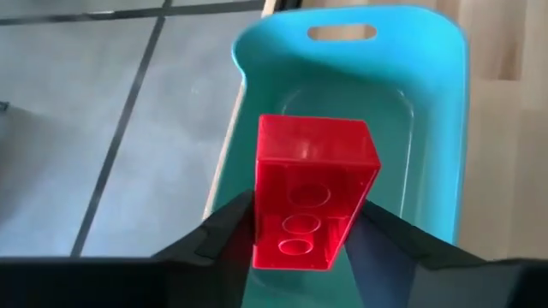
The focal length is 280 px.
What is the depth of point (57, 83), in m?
1.877
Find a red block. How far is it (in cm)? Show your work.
Pixel: (312, 192)
Opposite edges: (254, 191), (365, 195)
Apparent span = sqrt((365 - 254)**2 + (195 - 191)**2) = 111 px
Actual span ~ 3.1 cm
Depth = focal length * actual span / apparent span = 280 * 3.1 / 111 = 7.8 cm
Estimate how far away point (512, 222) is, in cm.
17.4
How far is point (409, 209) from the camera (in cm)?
19.1
